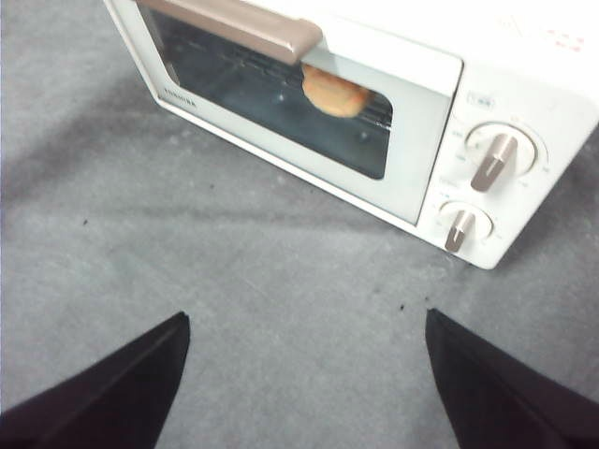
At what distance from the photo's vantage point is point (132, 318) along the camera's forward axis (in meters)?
0.355

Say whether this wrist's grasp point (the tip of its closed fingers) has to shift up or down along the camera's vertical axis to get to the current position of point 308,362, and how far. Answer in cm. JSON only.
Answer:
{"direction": "down", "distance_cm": 7.9}

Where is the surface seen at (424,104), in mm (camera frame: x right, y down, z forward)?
(66, -67, 238)

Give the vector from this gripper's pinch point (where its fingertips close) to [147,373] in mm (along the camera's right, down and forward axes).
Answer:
(-37, 4, -27)

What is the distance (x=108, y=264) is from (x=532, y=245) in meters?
0.373

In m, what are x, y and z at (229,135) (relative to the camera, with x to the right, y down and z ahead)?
(-0.075, -0.086, 0.413)

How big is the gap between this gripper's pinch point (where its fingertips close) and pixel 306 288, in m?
0.237

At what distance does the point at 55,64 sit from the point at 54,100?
6.6cm

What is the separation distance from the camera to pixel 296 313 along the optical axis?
1.143 ft

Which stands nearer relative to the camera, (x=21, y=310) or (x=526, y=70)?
(x=526, y=70)

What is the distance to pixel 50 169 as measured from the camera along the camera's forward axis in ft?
1.442

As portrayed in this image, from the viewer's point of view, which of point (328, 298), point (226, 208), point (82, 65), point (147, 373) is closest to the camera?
point (147, 373)

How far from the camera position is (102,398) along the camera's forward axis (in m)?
0.079

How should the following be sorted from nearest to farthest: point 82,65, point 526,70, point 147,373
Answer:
1. point 147,373
2. point 526,70
3. point 82,65

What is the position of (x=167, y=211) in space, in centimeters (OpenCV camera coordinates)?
(-13.4, -1.1, 40.5)

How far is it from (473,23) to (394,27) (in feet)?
0.122

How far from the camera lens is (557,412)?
72 mm

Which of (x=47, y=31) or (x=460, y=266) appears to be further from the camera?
(x=47, y=31)

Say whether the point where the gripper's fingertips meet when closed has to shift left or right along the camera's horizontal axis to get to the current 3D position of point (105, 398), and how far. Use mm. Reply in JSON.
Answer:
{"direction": "left", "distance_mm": 39}

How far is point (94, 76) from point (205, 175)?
0.707 ft

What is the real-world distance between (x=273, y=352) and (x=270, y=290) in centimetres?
5.2

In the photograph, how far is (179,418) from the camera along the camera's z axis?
315 mm

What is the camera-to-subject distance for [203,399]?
1.051ft

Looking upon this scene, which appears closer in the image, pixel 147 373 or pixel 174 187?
pixel 147 373

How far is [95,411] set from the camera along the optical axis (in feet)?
0.255

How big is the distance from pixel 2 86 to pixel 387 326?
0.527 m

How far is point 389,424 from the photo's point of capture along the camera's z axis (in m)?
0.304
